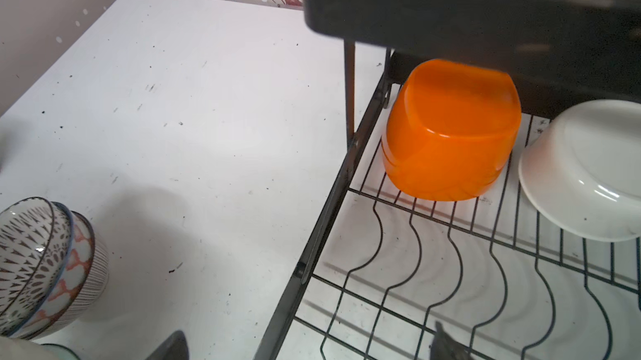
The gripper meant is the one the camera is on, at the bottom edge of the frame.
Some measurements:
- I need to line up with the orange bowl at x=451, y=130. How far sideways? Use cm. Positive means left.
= -11.1
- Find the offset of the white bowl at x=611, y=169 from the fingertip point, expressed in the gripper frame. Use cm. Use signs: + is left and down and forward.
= -22.7, -0.4, +12.7
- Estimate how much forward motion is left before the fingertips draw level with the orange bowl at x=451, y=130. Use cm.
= 14.7
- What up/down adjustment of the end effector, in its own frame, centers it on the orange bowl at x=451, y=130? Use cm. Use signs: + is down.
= -2.6
